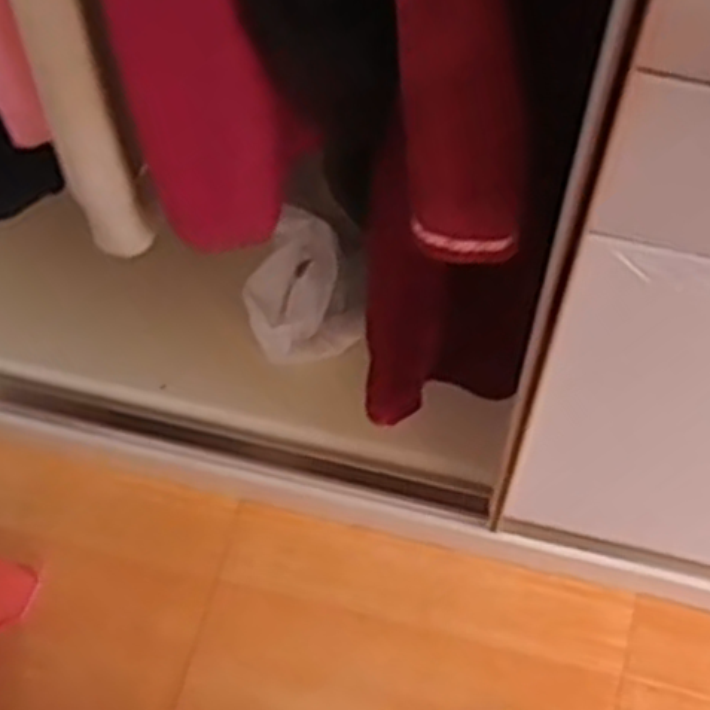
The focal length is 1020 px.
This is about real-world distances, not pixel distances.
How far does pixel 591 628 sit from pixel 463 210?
82.5cm

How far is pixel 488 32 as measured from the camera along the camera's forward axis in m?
0.633

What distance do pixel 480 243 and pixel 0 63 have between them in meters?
0.384

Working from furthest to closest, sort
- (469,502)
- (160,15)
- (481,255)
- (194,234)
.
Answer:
(469,502) > (194,234) > (481,255) > (160,15)

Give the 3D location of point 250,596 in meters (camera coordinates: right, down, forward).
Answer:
(-0.154, 0.357, 1.475)

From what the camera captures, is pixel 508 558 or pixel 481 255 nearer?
pixel 481 255

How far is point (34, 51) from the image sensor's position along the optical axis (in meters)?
0.756

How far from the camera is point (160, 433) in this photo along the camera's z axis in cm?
151.0

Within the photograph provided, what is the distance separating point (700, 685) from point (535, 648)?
0.240 m

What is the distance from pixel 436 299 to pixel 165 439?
0.648 m

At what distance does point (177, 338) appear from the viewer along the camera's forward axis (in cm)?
144.9

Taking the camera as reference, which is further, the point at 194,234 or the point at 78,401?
the point at 78,401

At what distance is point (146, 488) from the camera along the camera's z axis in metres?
1.533

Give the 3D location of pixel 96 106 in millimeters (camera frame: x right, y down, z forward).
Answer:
(-190, -178, 804)

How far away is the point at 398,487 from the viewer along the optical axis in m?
1.433

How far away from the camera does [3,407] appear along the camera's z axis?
1.528m

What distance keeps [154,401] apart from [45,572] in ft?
1.010

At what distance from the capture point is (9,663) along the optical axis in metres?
1.453

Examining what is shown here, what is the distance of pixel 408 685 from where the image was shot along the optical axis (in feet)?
4.532

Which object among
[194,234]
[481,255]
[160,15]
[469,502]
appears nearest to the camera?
[160,15]

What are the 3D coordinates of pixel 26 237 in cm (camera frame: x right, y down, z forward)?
(-44.0, -15.0, 144.0)

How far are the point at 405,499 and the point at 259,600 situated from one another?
26.6 cm
